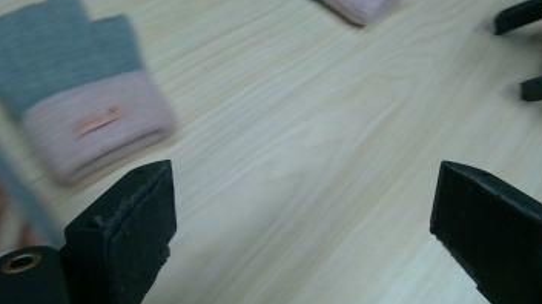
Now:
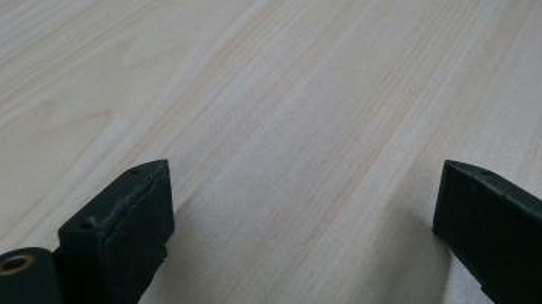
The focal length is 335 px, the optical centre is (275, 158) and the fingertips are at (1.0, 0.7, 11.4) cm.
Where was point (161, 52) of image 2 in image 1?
[327, 141]
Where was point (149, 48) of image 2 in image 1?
[320, 137]
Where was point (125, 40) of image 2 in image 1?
[305, 129]
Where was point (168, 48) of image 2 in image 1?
[330, 139]
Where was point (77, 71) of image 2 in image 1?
[282, 144]
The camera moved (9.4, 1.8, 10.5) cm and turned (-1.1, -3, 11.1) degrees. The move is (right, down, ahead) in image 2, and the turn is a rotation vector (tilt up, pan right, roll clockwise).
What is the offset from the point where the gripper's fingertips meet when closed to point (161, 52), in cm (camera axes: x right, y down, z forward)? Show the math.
Match in image 1: (327, 141)
Lens distortion: small
With the camera's turn undone = (327, 141) rotated by (1.1, 3, -11.1) degrees = (340, 123)
Shift in x = 340 - 161 = 179 px
Pixels from centre = 340 - 275 = 65 px
Depth = (focal length · move right - pixels from centre · move ahead) / shift = (335 · 9.4 - 65 · 10.5) / 179 = (3149 - 682.5) / 179 = 2466.5 / 179 = 13.8 cm
Right of the camera = (x - centre x) · depth / focal length = (161 - 275) · 13.8 / 335 = -4.7 cm
Down from the camera = (y - centre y) · depth / focal length = (52 - 158) · 13.8 / 335 = -4.4 cm
Offset = (right, down, depth) - fingertips = (-4.7, -4.4, 13.8) - (1.0, 0.7, 11.4) = (-5.7, -5.1, 2.4) cm
Is that point where the fingertips would close? no
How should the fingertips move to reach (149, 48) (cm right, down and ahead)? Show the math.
Match in image 1: (320, 137)
Lens distortion: small
With the camera's turn undone = (320, 137) rotated by (1.1, 3, -11.1) degrees = (332, 120)
Shift in x = 332 - 149 = 183 px
Pixels from centre = 332 - 275 = 57 px
Depth = (focal length · move right - pixels from centre · move ahead) / shift = (335 · 9.4 - 57 · 10.5) / 183 = (3149 - 598.5) / 183 = 2550.5 / 183 = 13.9 cm
Right of the camera = (x - centre x) · depth / focal length = (149 - 275) · 13.9 / 335 = -5.2 cm
Down from the camera = (y - centre y) · depth / focal length = (48 - 158) · 13.9 / 335 = -4.6 cm
Offset = (right, down, depth) - fingertips = (-5.2, -4.6, 13.9) - (1.0, 0.7, 11.4) = (-6.2, -5.3, 2.5) cm
Is that point where the fingertips would close? no
